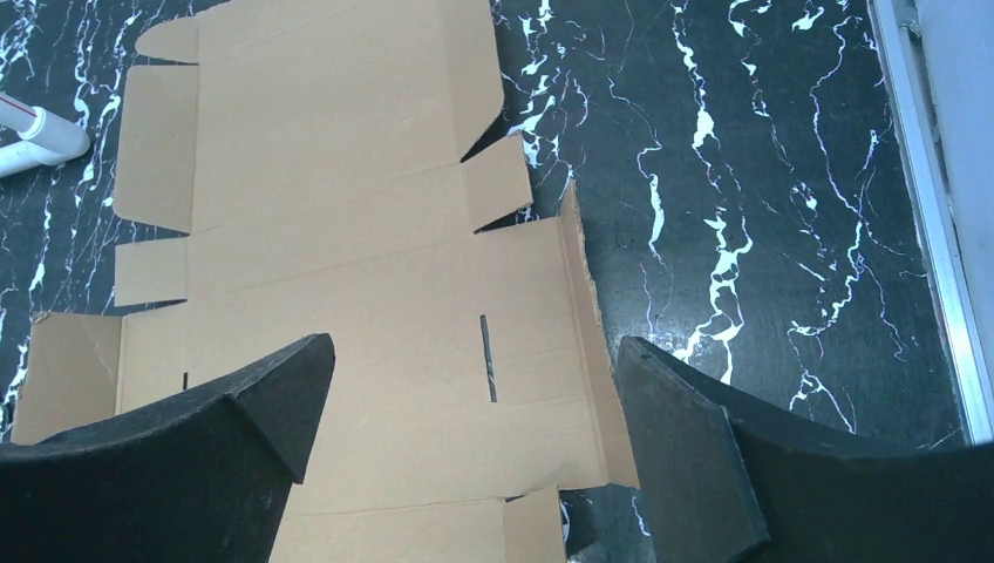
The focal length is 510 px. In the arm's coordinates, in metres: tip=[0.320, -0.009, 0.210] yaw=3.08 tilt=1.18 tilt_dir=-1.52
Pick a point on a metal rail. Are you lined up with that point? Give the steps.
Metal rail: pixel (932, 210)
Spot straight below the gripper: (567, 397)
Offset right in the image ≈ 0.222 m
Offset up in the image ≈ 0.100 m
Image right, in the arm's axes = (cos(yaw), sin(yaw)) = (cos(3.08), sin(3.08)) = (-0.998, 0.062)
Image up, in the arm's axes = (-sin(yaw), cos(yaw)) = (-0.062, -0.998)
Move = offset right × image right + offset up × image up = 0.222 × (-0.998, 0.062) + 0.100 × (-0.062, -0.998) = (-0.228, -0.086) m
Goal = tip + move = (0.320, -0.009) + (-0.228, -0.086) = (0.092, -0.095) m
Length of the move = √((-0.228)² + (-0.086)²) = 0.244 m
Lined up (within 0.02 m)? 0.244 ≥ 0.02, so no
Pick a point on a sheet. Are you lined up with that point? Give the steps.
Sheet: pixel (352, 235)
Spot straight below the gripper: (567, 397)
Offset right in the image ≈ -0.162 m
Offset up in the image ≈ 0.130 m
Image right, in the arm's axes = (cos(yaw), sin(yaw)) = (cos(3.08), sin(3.08)) = (-0.998, 0.062)
Image up, in the arm's axes = (-sin(yaw), cos(yaw)) = (-0.062, -0.998)
Move = offset right × image right + offset up × image up = -0.162 × (-0.998, 0.062) + 0.130 × (-0.062, -0.998) = (0.154, -0.140) m
Goal = tip + move = (0.320, -0.009) + (0.154, -0.140) = (0.474, -0.149) m
Length of the move = √(0.154² + (-0.140)²) = 0.208 m
Lined up (within 0.02 m)? 0.208 ≥ 0.02, so no
